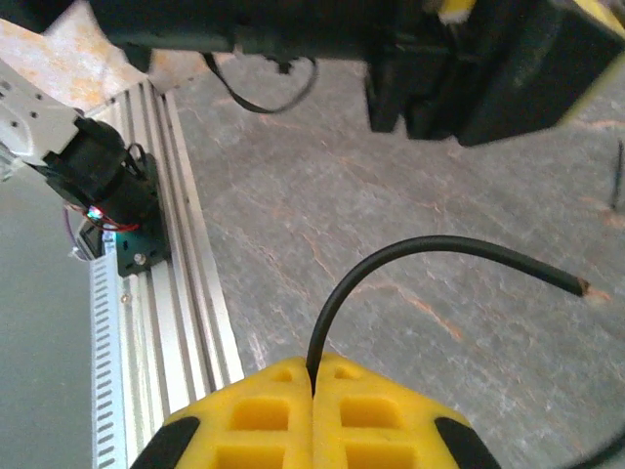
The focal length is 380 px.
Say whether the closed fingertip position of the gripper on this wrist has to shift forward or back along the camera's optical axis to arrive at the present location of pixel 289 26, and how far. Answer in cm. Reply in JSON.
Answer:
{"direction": "forward", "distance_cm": 4.6}

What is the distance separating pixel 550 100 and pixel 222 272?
1.184ft

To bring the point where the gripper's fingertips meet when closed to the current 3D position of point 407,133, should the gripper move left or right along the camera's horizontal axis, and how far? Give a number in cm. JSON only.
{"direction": "right", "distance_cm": 3.7}

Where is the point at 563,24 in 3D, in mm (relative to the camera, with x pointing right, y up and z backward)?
(71, 60, -109)

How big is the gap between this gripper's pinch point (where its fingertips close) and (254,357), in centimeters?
29.1

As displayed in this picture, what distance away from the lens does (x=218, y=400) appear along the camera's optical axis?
2.75 inches

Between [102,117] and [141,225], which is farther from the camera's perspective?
[102,117]

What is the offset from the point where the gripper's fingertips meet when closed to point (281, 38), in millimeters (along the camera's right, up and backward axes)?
(-14, 108, -50)

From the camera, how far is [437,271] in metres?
0.352

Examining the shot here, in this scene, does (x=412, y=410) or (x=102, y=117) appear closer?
(x=412, y=410)

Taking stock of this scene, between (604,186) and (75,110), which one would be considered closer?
(604,186)

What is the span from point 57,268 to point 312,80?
442mm

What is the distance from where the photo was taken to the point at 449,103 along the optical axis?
0.472 feet

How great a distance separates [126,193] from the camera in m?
0.458

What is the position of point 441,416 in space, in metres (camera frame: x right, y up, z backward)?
(0.021, -0.031, -0.064)

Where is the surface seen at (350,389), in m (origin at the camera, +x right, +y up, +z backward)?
(0.006, -0.030, -0.073)

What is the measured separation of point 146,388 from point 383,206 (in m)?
0.304

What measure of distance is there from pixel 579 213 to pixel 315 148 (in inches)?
11.34

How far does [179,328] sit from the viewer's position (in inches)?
15.90

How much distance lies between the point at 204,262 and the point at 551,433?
35.8cm

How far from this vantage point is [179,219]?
0.489m

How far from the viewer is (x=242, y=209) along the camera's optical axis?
46.5 centimetres

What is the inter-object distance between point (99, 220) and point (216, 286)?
7.38 inches

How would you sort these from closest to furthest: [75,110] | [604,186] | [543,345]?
1. [543,345]
2. [604,186]
3. [75,110]

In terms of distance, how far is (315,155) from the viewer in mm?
472

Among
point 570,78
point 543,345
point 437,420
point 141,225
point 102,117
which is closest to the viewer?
point 437,420

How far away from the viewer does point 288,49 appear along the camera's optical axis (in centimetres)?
14.8
